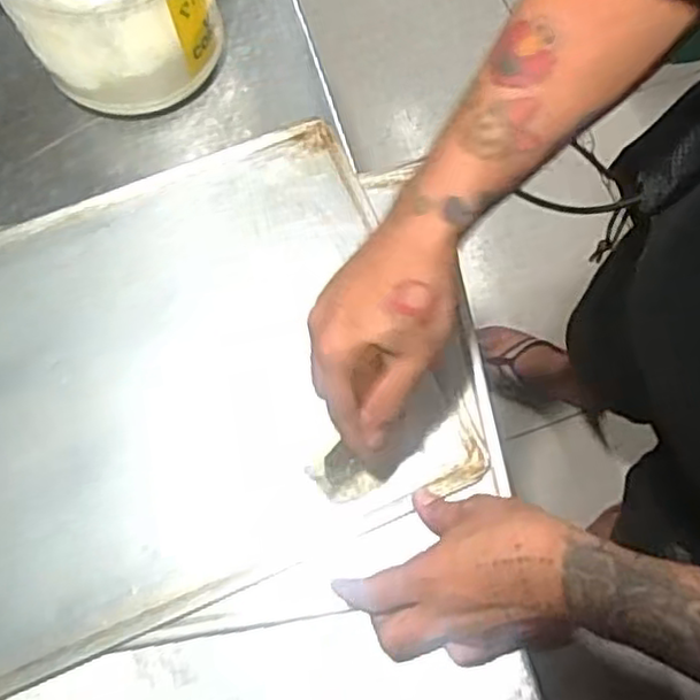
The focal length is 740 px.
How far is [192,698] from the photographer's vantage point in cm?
55.0

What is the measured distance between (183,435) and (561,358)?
35.91 inches

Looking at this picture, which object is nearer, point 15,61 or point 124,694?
point 124,694

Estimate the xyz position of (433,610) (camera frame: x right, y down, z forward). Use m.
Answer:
(0.052, 0.156, 0.486)

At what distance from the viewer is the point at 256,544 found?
0.558 meters

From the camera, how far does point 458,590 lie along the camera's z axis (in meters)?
0.472

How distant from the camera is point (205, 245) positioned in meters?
0.628

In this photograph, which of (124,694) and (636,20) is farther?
(124,694)

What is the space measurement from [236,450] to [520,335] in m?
0.901

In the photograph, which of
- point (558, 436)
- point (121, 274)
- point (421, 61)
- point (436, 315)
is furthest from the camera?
point (421, 61)

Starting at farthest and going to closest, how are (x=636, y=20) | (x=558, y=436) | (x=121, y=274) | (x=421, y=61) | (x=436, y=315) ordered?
(x=421, y=61), (x=558, y=436), (x=121, y=274), (x=436, y=315), (x=636, y=20)

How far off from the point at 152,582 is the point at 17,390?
18.1 centimetres

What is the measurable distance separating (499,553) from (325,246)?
0.920 ft

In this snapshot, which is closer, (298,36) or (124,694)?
(124,694)

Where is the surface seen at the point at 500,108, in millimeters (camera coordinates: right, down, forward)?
(84, -134, 392)

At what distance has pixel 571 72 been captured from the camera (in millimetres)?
378

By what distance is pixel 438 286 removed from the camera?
42.5cm

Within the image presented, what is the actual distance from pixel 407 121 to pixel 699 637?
1.322 metres

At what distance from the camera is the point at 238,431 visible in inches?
23.26

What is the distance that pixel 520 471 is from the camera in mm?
1355

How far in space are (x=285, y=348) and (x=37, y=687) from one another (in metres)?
0.282

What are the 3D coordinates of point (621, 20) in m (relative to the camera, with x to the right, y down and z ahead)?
(0.142, -0.172, 0.361)

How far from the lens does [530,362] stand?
134.5 centimetres
